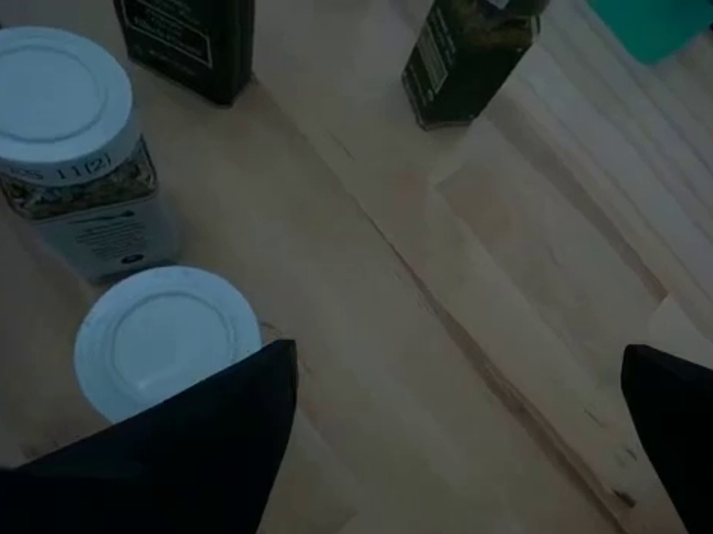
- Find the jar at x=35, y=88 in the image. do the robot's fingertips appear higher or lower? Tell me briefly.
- The robot's fingertips are lower in the image.
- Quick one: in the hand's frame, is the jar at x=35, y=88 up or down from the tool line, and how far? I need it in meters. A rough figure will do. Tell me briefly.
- Move the gripper 0.06 meters up.
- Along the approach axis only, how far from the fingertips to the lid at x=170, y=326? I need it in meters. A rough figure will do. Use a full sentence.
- In the pointing direction, the distance still to close between the jaws and the lid at x=170, y=326 is 0.02 meters.
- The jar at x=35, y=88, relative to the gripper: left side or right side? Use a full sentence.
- With respect to the fingers, the jar at x=35, y=88 is located on the left.
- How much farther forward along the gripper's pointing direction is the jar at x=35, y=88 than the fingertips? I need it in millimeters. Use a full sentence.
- The along-axis distance from the fingertips to the jar at x=35, y=88 works out to 49 millimeters.
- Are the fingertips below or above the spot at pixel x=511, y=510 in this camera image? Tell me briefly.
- In the camera image, the fingertips are above the spot at pixel x=511, y=510.
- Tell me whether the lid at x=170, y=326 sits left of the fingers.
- yes
